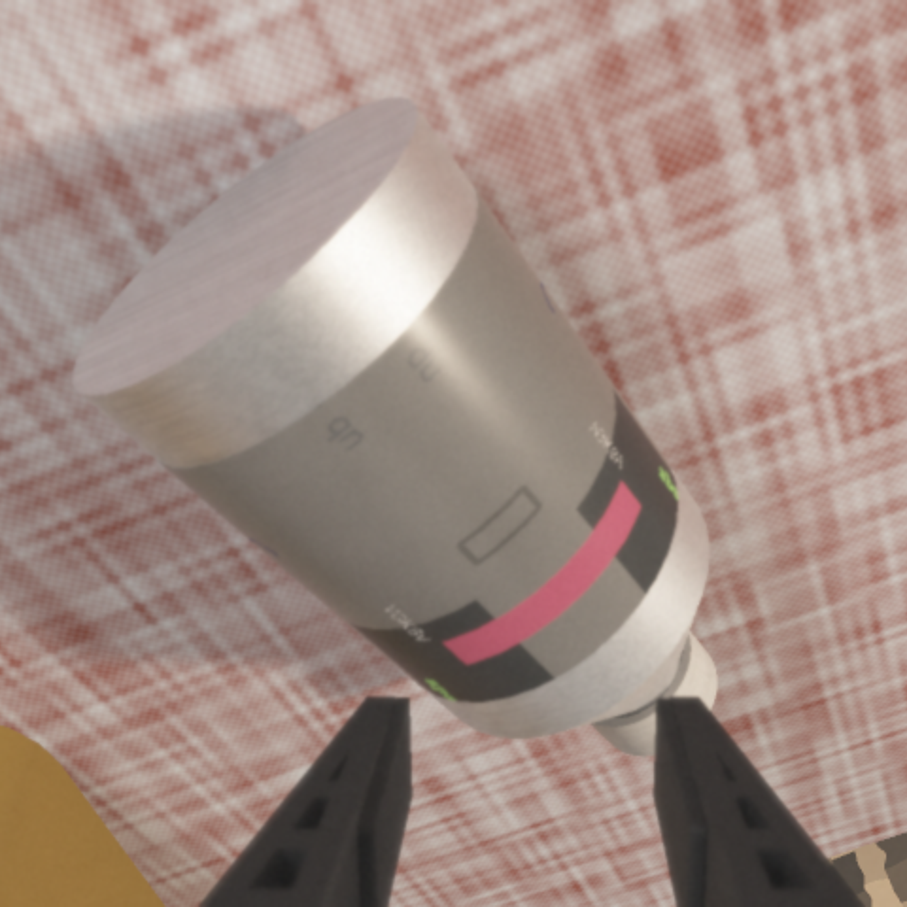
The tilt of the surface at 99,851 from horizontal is 90 degrees.
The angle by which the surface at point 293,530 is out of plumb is 65 degrees.
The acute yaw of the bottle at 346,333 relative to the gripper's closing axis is 58 degrees.
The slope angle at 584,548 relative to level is 32 degrees.
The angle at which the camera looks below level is 54 degrees.
